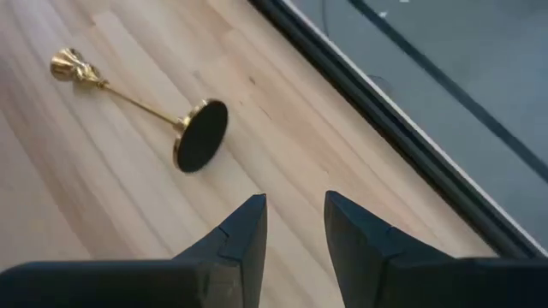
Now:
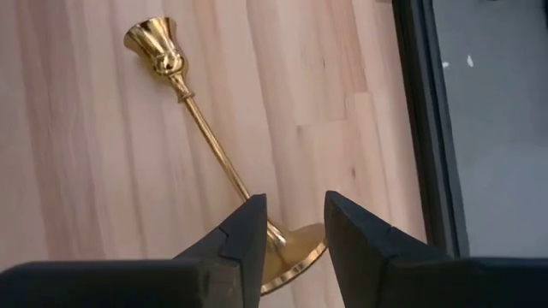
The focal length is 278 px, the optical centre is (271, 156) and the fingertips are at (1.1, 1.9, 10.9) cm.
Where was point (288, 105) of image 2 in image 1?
[180, 62]
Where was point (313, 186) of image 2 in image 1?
[225, 101]
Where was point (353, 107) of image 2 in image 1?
[229, 42]
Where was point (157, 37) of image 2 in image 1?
[64, 57]
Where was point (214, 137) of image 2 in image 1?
[135, 99]
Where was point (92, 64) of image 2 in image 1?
[45, 101]
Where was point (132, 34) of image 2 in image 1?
[51, 65]
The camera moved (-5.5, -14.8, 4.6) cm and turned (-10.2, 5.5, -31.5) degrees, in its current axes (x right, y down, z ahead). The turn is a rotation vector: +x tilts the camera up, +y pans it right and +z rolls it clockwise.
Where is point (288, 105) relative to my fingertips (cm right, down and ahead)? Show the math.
Same point in image 1: (180, 62)
Lens distortion: small
Without the rotation = (180, 62) rotated by (10.2, -5.5, 31.5) degrees = (226, -46)
Parallax in y = -46 - 105 = -151 px
Pixels from centre = -46 - 156 = -202 px
Depth = (focal length * move down - pixels from centre * move ahead) / parallax = (278 * (-14.8) - (-202) * 4.6) / (-151) = (-4114.4 - (-929.2)) / (-151) = -3185.2 / (-151) = 21.1 cm
Right of the camera = (x - centre x) * depth / focal length = (288 - 271) * 21.1 / 278 = 1.3 cm
Down from the camera = (y - centre y) * depth / focal length = (105 - 156) * 21.1 / 278 = -3.9 cm
From the fingertips = (right, down, depth) - fingertips = (1.3, -3.9, 21.1) - (1.1, 1.9, 10.9) = (0.2, -5.8, 10.2) cm
Between the fingers? no
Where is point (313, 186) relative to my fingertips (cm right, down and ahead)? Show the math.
Same point in image 1: (225, 101)
Lens distortion: small
Without the rotation = (225, 101) rotated by (10.2, -5.5, 31.5) degrees = (247, 23)
Parallax in y = 23 - 186 = -163 px
Pixels from centre = 23 - 156 = -133 px
Depth = (focal length * move down - pixels from centre * move ahead) / parallax = (278 * (-14.8) - (-133) * 4.6) / (-163) = (-4114.4 - (-611.8)) / (-163) = -3502.6 / (-163) = 21.5 cm
Right of the camera = (x - centre x) * depth / focal length = (313 - 271) * 21.5 / 278 = 3.2 cm
Down from the camera = (y - centre y) * depth / focal length = (186 - 156) * 21.5 / 278 = 2.3 cm
From the fingertips = (right, down, depth) - fingertips = (3.2, 2.3, 21.5) - (1.1, 1.9, 10.9) = (2.1, 0.4, 10.6) cm
Between the fingers? no
